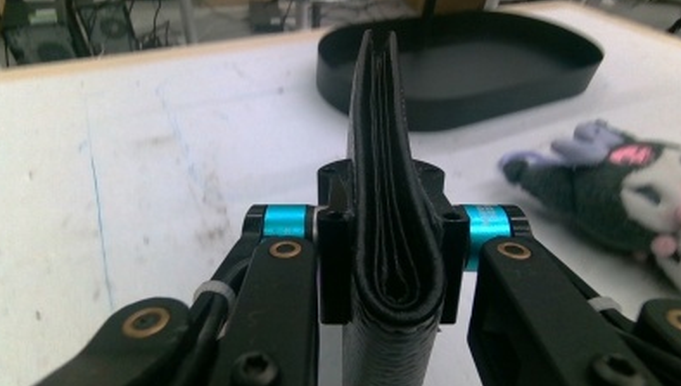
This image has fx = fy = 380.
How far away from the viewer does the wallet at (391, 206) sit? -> 0.087 metres
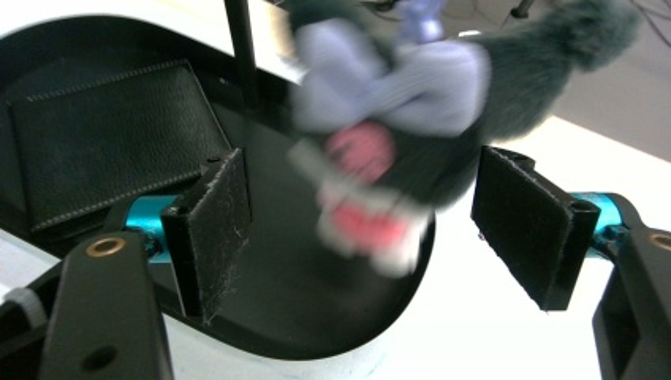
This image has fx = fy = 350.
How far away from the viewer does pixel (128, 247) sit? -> 0.070 metres
